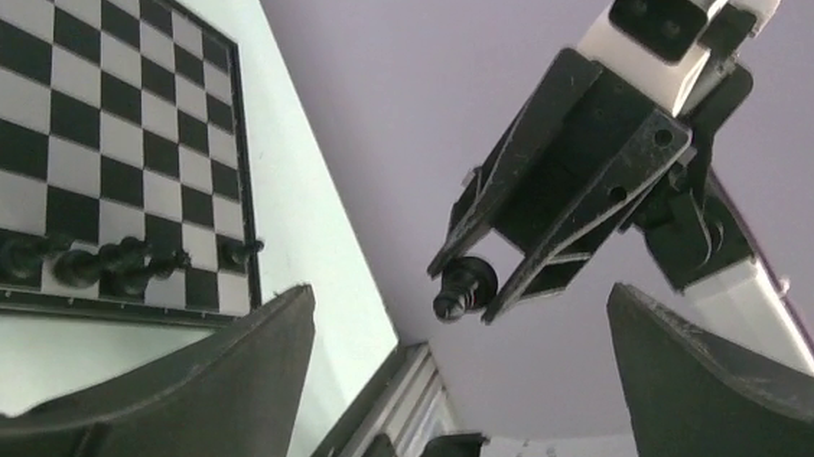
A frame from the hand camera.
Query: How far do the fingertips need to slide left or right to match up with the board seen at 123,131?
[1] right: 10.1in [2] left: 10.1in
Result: 2
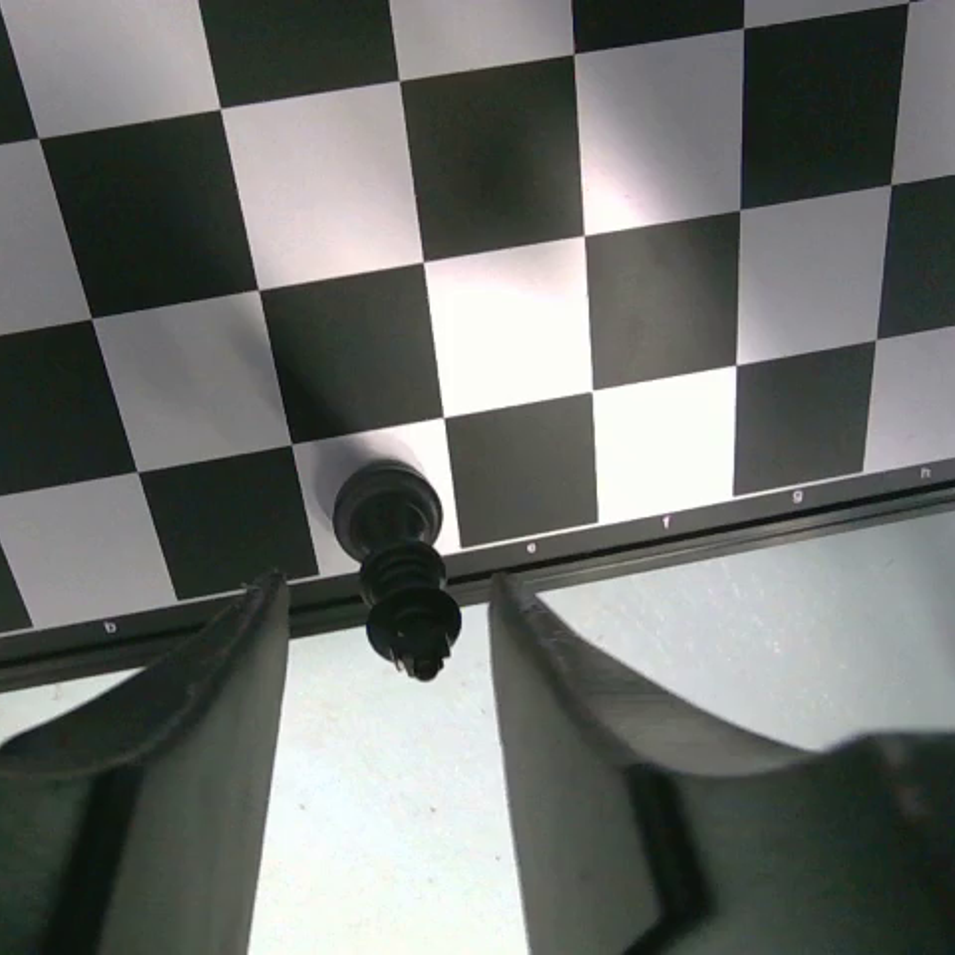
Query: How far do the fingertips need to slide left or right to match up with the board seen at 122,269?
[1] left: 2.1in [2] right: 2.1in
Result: 1
